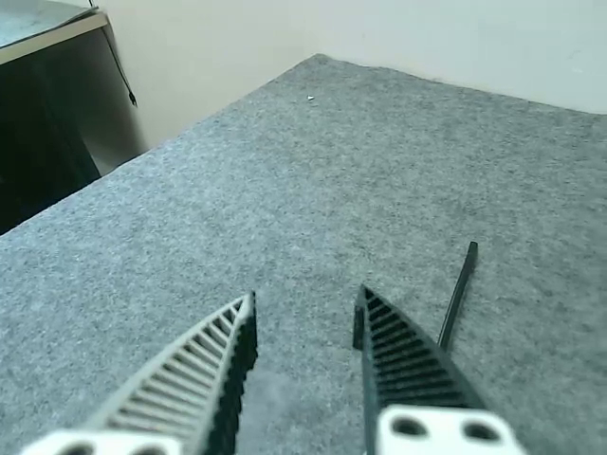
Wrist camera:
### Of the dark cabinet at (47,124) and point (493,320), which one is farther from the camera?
the dark cabinet at (47,124)

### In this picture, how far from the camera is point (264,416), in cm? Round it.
23 cm

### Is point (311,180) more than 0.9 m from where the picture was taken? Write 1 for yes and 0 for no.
0

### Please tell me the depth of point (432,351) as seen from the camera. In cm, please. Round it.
10 cm

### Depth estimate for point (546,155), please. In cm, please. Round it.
37 cm

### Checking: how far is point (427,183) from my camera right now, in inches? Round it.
14 in

